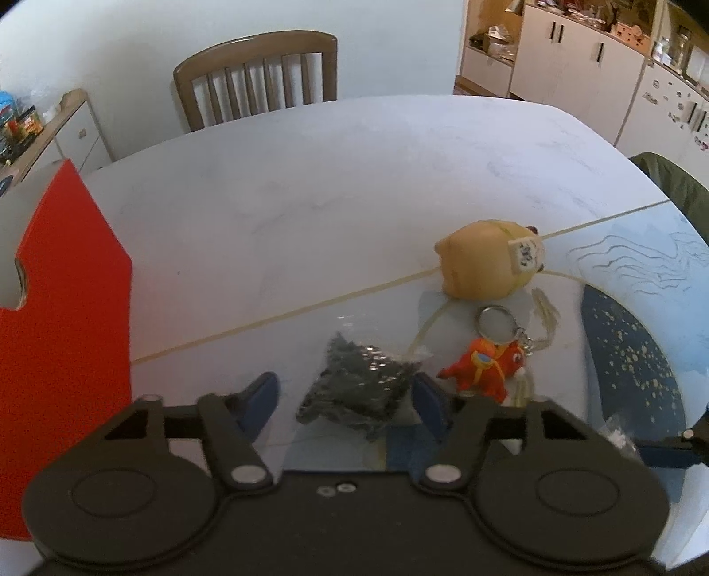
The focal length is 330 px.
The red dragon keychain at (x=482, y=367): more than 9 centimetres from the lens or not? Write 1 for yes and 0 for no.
1
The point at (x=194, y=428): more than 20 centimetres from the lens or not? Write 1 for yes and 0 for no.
0
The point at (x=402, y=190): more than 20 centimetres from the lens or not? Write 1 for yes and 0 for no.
1
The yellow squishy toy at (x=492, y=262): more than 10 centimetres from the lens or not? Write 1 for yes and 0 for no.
1
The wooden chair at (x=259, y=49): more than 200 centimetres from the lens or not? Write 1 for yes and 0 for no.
0
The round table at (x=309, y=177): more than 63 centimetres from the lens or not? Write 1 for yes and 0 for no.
0
